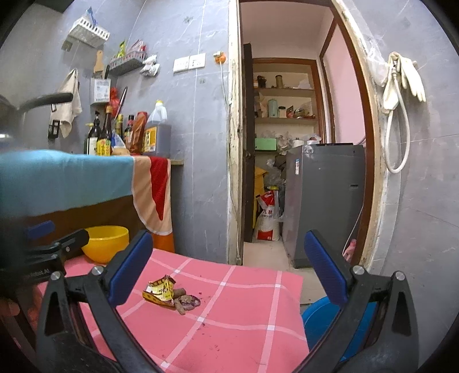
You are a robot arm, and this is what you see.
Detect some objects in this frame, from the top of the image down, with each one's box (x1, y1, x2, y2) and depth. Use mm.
white plastic basket: [90, 78, 111, 105]; 665 mm
large plastic jug: [143, 100, 171, 158]; 598 mm
dark glass bottle: [97, 106, 112, 156]; 622 mm
dark glass bottle: [86, 111, 102, 155]; 645 mm
dark glass bottle: [124, 114, 134, 149]; 752 mm
gray washing machine: [282, 143, 365, 268]; 978 mm
red white sack: [254, 191, 279, 241]; 1581 mm
yellow plastic bowl: [82, 226, 129, 264]; 284 mm
yellow snack wrapper: [142, 275, 176, 308]; 245 mm
brown food scrap: [173, 288, 186, 299]; 255 mm
brown food scrap: [178, 295, 201, 311]; 228 mm
brown food scrap: [174, 300, 186, 315]; 216 mm

